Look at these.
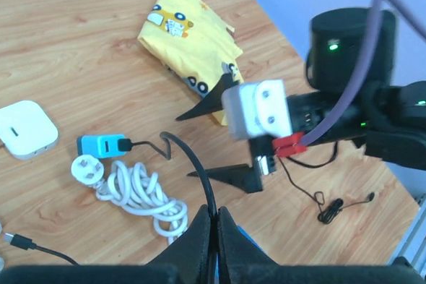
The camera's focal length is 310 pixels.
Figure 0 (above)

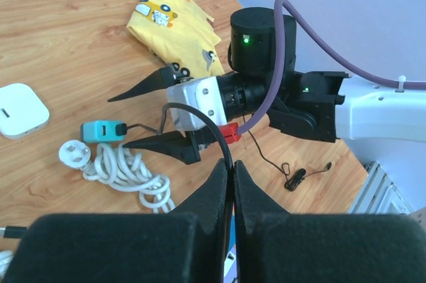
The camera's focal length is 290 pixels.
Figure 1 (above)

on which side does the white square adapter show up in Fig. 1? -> left
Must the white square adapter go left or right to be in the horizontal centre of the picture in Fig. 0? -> right
